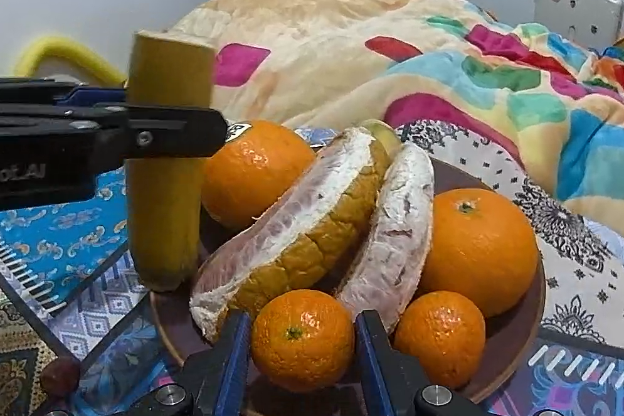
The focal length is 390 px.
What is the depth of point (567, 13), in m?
1.03
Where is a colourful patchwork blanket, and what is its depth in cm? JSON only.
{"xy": [559, 111], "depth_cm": 35.9}
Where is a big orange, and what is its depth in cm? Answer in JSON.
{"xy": [263, 159], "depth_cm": 18.3}
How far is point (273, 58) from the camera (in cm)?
50.5
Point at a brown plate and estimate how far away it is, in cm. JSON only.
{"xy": [335, 411], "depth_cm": 12.7}
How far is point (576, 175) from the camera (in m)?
0.34
